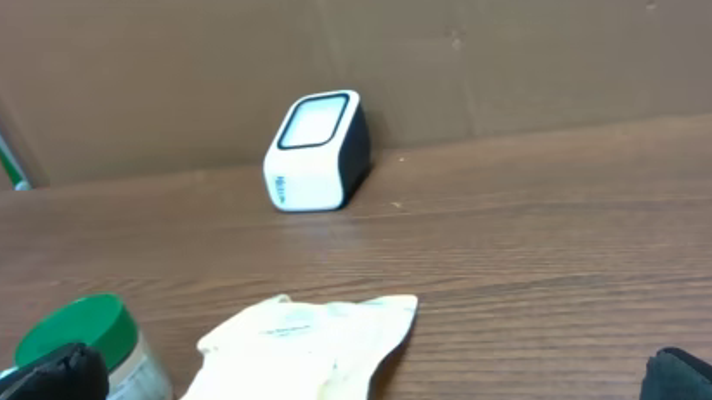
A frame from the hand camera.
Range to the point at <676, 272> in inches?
14.2
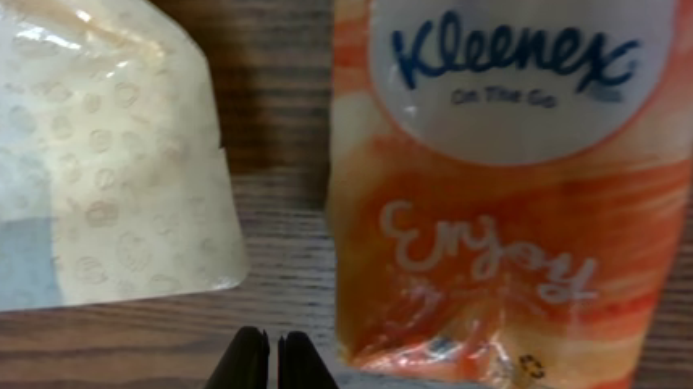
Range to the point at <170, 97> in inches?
3.7
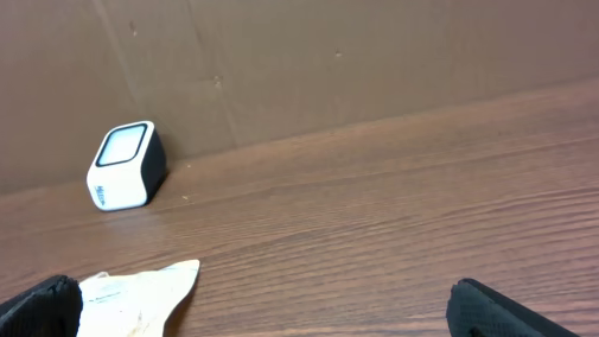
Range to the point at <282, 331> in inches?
12.1
